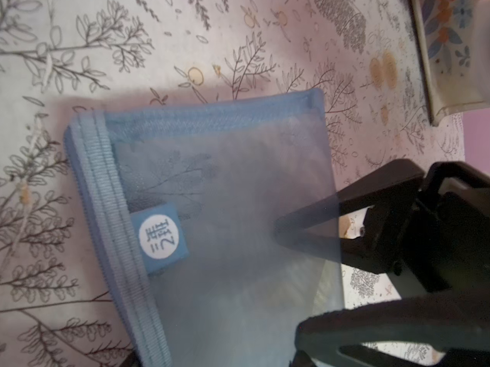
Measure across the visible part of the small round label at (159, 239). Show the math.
Physical span ~ 1.7 cm
Opposite edges: (159, 214), (159, 258)
Apparent span = 258 - 214 = 44 px
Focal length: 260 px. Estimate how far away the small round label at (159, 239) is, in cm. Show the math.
Distance = focal length * physical span / apparent span = 260 * 1.7 / 44 = 10.0 cm
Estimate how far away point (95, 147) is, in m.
0.089
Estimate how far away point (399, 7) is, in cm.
29.3
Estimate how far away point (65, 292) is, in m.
0.087
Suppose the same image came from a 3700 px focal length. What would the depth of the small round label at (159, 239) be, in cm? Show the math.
Distance = focal length * physical span / apparent span = 3700 * 1.7 / 44 = 143.0 cm
